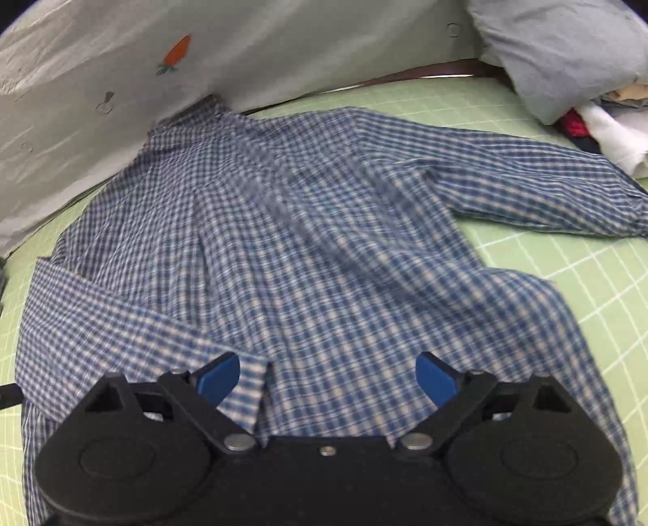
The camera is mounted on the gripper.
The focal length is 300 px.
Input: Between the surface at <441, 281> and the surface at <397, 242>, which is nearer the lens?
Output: the surface at <441, 281>
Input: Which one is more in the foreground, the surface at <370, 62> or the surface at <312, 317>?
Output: the surface at <312, 317>
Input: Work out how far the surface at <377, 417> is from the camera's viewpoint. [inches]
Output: 6.8 inches
